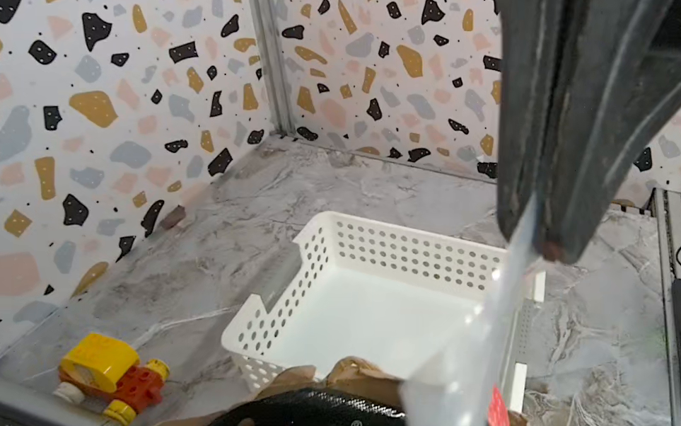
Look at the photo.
> What's the camera depth reading for the white perforated basket near <365, 299>?
635 mm
> What's the distance from my viewpoint to the point at <464, 263>?
586 mm
> how much further is the point at <109, 305> than the point at <530, 395> from the cam
188 mm
> What depth would a depth sensor at the camera report for the point at <257, 299>?
551 mm
> Ranking the point at <117, 136> and the point at <303, 37> by distance from the camera, which comes out farther?
The point at <303, 37>
